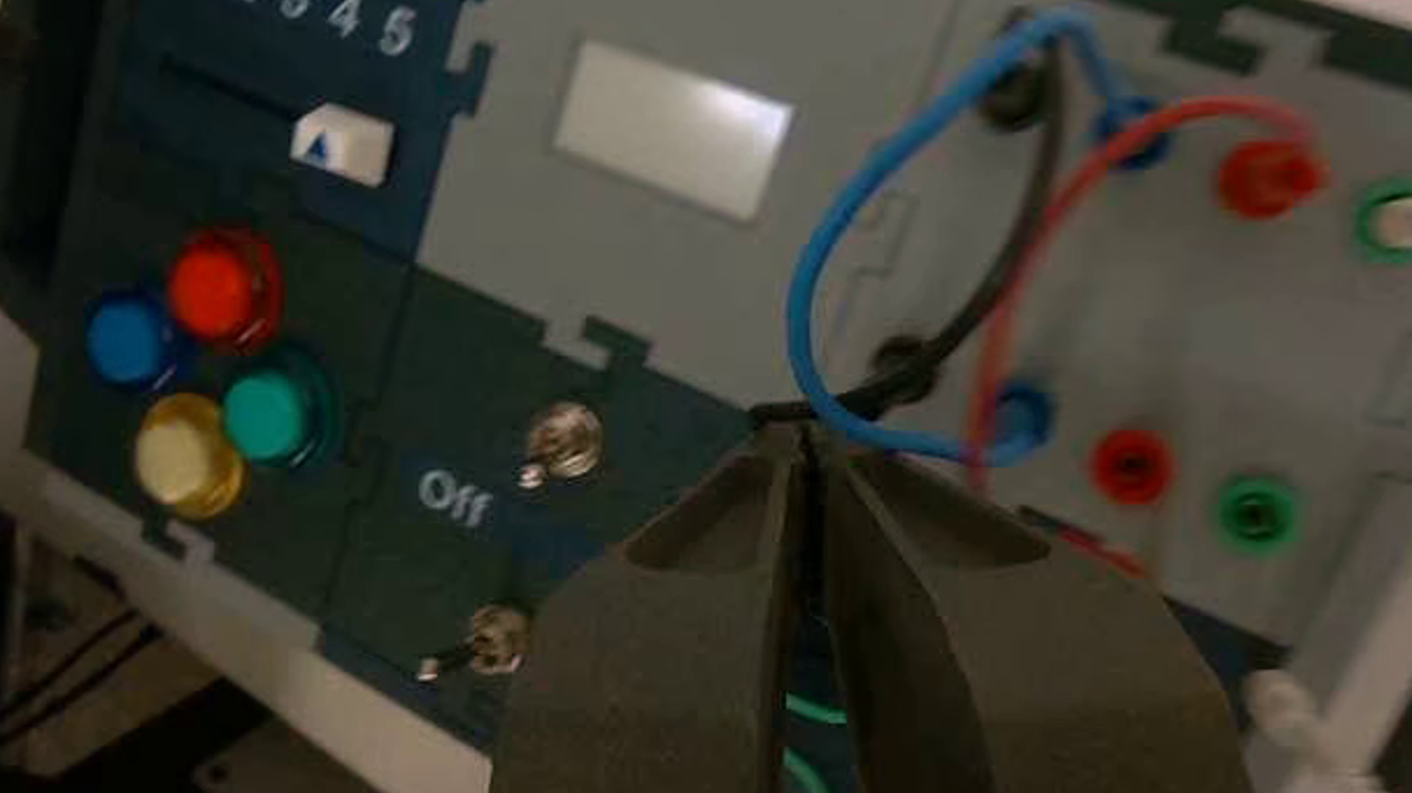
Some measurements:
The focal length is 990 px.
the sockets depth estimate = 18.6 cm
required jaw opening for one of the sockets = 1.5 cm
